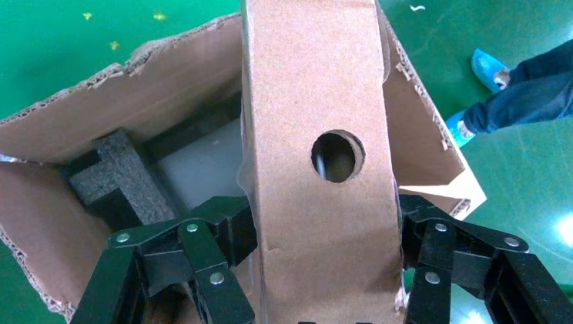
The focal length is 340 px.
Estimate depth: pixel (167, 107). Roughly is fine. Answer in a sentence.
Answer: I'd say 0.47m.
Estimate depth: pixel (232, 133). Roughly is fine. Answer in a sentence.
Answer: I'd say 0.59m.
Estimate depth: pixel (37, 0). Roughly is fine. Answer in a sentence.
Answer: I'd say 0.48m.
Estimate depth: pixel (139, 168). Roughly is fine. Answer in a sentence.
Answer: I'd say 0.46m.
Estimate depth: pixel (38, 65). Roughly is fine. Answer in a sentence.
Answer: I'd say 0.48m.
